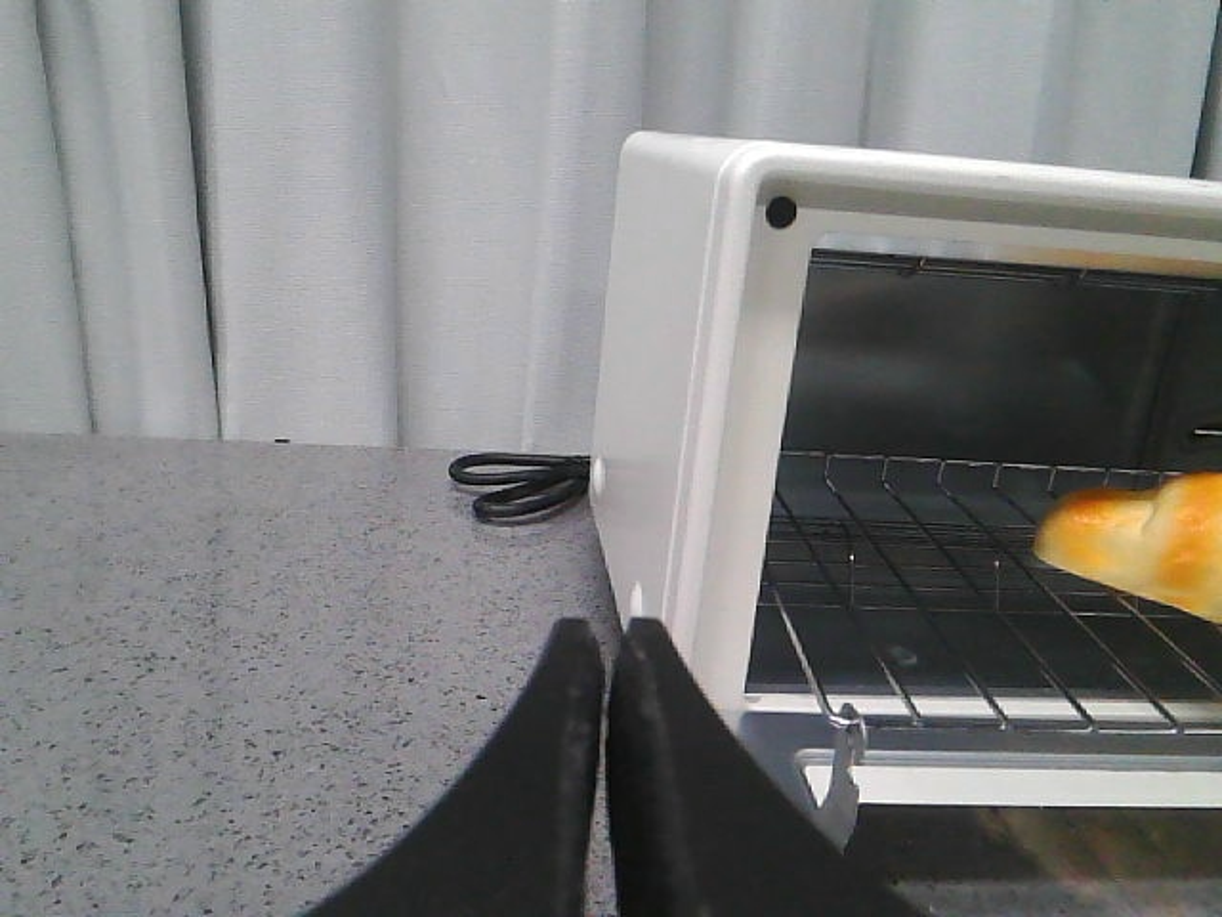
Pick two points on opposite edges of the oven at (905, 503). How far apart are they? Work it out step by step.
Physical size ≈ 17.0 cm
Opposite edges: (905, 155), (905, 803)
Apparent size = 803 − 155 = 648 px
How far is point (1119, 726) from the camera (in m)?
0.293
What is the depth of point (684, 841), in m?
0.068
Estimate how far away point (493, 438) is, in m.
0.625
